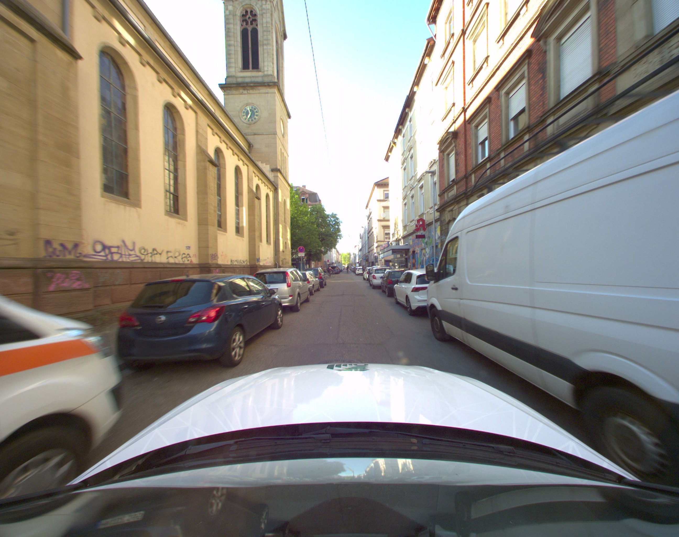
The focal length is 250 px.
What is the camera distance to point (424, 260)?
19.4 m

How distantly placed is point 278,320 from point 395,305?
531cm

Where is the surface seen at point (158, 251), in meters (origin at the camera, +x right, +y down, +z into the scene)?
(-6.59, -0.54, 9.01)

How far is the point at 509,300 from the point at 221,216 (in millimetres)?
14616

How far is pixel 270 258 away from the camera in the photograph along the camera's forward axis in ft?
73.4

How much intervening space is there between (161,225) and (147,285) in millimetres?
6501

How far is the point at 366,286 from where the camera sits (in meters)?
19.6

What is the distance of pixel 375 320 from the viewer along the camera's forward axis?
23.9ft

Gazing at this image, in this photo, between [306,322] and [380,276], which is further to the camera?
[380,276]

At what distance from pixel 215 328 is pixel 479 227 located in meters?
4.05

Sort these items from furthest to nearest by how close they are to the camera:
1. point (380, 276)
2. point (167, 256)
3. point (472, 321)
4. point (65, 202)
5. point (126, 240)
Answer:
point (380, 276)
point (167, 256)
point (126, 240)
point (65, 202)
point (472, 321)

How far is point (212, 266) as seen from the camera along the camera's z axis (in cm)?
1145

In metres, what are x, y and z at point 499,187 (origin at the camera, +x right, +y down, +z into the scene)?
(1.94, -0.98, 3.16)

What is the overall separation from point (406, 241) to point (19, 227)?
23141mm

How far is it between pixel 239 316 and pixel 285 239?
22.5 m

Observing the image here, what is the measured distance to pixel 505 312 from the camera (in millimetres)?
2943

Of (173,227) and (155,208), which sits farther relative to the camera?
(173,227)

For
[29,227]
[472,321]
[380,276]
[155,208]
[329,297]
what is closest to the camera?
[472,321]

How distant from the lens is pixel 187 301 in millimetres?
3718

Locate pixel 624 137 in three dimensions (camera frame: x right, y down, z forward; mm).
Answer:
(1924, -874, 1741)

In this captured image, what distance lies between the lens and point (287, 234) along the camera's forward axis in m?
26.8

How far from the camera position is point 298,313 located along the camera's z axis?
8.64 meters

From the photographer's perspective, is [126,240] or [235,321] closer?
[235,321]
